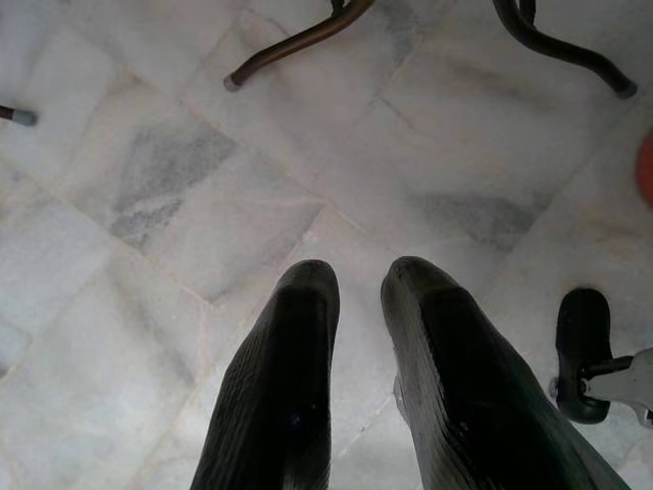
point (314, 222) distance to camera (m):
0.704
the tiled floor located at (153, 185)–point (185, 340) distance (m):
0.281
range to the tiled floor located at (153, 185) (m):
0.740
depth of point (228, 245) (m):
0.717
